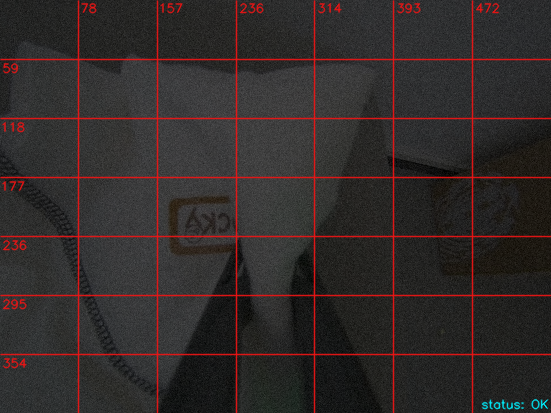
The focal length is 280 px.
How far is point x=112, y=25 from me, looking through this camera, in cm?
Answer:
~21.9 centimetres
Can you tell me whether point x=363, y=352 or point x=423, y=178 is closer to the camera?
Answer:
Point x=363, y=352
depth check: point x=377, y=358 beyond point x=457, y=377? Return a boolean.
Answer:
False
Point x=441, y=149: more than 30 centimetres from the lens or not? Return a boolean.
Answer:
True
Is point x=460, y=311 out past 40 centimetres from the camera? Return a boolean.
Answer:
True
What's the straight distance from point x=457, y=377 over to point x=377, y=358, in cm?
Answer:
~62.0 centimetres
